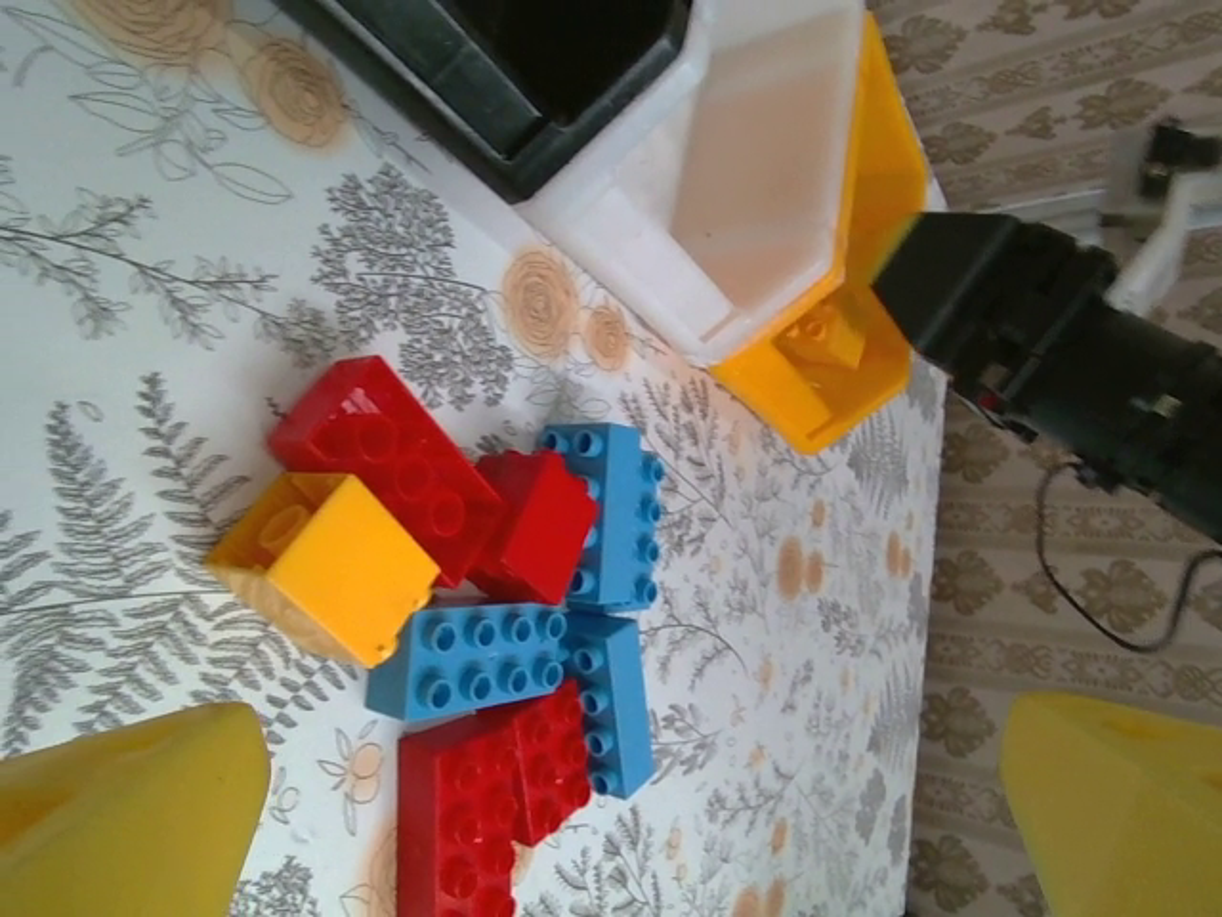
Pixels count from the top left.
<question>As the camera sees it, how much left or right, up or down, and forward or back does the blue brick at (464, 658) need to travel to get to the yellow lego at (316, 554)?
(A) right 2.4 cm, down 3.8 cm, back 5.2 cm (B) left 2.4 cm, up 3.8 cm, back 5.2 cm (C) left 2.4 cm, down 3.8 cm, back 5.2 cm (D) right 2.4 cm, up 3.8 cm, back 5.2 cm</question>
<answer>(B)</answer>
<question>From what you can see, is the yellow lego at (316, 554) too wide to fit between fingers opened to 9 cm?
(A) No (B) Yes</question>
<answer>(A)</answer>
